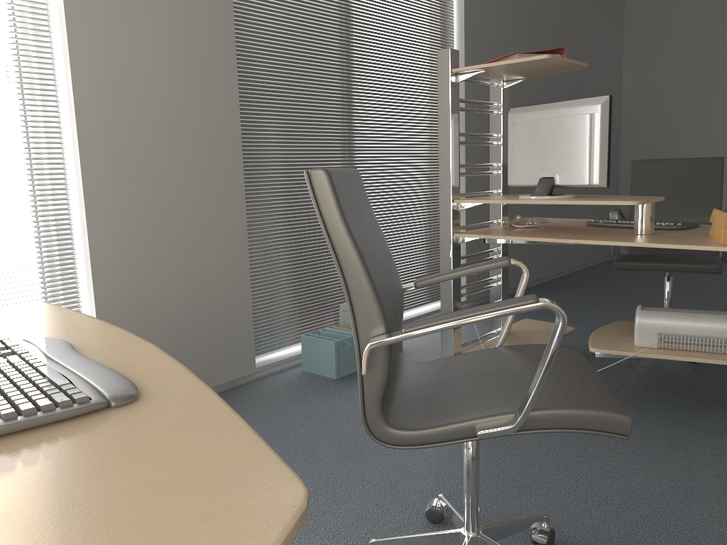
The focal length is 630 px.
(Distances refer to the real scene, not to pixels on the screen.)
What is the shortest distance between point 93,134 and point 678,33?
19.5 feet

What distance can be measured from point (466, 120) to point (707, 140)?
126 inches

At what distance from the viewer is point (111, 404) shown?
85cm

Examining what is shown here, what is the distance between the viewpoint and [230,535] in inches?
21.4

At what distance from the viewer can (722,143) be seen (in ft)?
20.2

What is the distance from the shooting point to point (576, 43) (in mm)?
5786

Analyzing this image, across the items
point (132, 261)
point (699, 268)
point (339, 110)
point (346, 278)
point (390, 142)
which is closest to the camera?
point (346, 278)

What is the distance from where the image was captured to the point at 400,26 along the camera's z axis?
4.00m

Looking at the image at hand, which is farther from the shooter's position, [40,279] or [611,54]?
[611,54]

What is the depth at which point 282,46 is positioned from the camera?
10.8ft

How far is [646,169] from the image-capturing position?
3.65 metres

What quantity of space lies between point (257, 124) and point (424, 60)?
1528 mm

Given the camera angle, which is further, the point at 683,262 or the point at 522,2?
the point at 522,2

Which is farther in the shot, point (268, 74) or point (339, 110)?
point (339, 110)

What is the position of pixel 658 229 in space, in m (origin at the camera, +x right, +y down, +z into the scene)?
(1.32, -0.19, 2.82)

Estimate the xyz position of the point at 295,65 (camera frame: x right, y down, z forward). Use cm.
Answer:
(-36, -111, 336)

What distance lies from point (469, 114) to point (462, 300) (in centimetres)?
136

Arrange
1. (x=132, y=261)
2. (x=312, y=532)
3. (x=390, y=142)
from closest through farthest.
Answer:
(x=312, y=532) < (x=132, y=261) < (x=390, y=142)

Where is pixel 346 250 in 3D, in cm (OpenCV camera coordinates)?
(-4, -4, 128)

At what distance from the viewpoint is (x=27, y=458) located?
71 cm

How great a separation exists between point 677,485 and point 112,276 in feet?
7.36

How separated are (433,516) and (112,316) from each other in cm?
157

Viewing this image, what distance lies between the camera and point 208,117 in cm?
290
